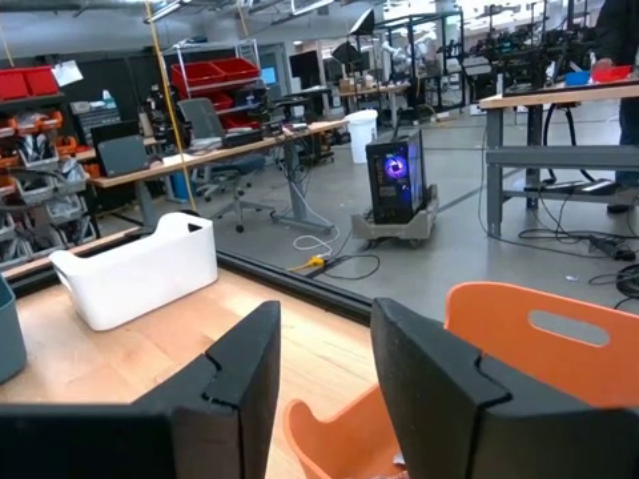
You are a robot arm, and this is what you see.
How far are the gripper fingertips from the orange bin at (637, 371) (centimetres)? It's 24.9 centimeters.
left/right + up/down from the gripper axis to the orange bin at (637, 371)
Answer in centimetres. Move the gripper 19.7 centimeters right and 10.3 centimeters down.
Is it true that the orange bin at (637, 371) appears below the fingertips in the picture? Yes.
